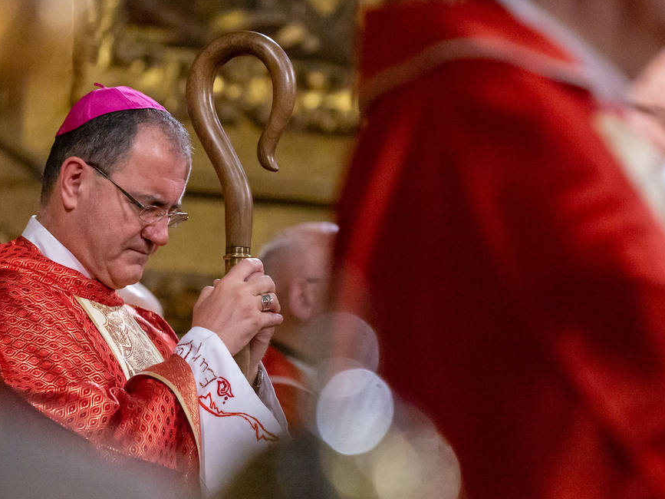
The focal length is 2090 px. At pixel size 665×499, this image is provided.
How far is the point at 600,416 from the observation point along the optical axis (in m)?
2.14

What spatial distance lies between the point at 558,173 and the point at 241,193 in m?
2.05

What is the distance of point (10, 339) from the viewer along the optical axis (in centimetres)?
429

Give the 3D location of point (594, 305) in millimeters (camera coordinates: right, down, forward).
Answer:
(267, 57, 2137)

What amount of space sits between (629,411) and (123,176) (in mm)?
2867

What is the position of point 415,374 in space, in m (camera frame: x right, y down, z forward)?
(0.09, 0.14, 2.36)

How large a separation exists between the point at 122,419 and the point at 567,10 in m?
1.78

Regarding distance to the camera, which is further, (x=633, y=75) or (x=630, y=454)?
(x=633, y=75)

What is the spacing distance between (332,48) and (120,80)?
55.7 inches

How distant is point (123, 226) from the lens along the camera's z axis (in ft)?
16.2

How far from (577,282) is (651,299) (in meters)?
0.09

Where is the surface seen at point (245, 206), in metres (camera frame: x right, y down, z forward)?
(-0.18, -0.09, 4.27)

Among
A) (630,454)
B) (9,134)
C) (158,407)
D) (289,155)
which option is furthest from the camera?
(289,155)

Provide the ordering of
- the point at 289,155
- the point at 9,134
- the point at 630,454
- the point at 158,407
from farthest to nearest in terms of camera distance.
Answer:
the point at 289,155 > the point at 9,134 > the point at 158,407 > the point at 630,454

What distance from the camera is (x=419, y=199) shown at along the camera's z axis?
2383 mm

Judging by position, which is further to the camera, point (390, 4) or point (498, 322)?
point (390, 4)

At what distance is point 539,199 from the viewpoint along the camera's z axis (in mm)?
2206

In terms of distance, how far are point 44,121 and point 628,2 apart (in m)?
7.01

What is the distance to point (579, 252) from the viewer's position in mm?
2140

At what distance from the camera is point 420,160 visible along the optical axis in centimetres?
239

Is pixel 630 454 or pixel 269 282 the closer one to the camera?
pixel 630 454

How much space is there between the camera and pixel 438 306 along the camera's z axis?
7.69ft

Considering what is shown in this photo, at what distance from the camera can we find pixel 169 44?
396 inches
